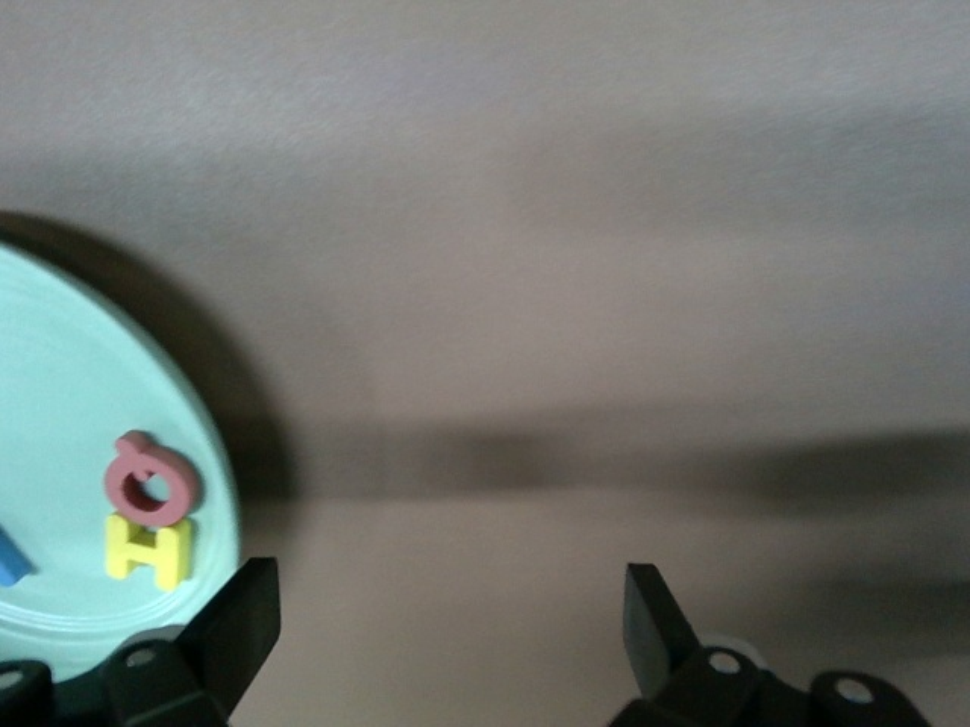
Operator: Along the approach axis only, how far from the fingertips to the mint green plate at pixel (x=85, y=377) (m)?
Robot: 0.055 metres.
Operator: Determine if the mint green plate at pixel (x=85, y=377) is positioned left of the end effector.
Robot: Yes.
Operator: Measure how far the mint green plate at pixel (x=85, y=377) sits above or below the gripper's centerline in the wrist view. Report lengths in m.
Robot: 0.055 metres up.
